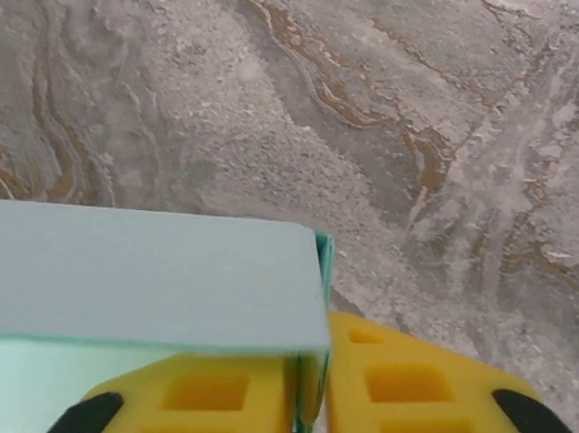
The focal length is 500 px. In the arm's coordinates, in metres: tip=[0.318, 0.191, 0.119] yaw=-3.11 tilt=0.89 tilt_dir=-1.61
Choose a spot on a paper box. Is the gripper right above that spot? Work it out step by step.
Paper box: at (96, 279)
Where the gripper would land: (305, 339)
Gap right in the image ≈ -0.035 m
Gap up in the image ≈ 0.007 m
Image right, in the arm's axes = (cos(yaw), sin(yaw)) = (cos(-3.11), sin(-3.11)) = (-1.000, -0.032)
Image up, in the arm's axes = (-sin(yaw), cos(yaw)) = (0.032, -1.000)
Move = gap right × image right + gap up × image up = -0.035 × (-1.000, -0.032) + 0.007 × (0.032, -1.000) = (0.035, -0.006) m
Goal = tip + move = (0.318, 0.191) + (0.035, -0.006) = (0.353, 0.185) m
Distance to move = √(0.035² + (-0.006)²) = 0.036 m
Lined up (within 0.02 m)? 0.036 ≥ 0.02, so no
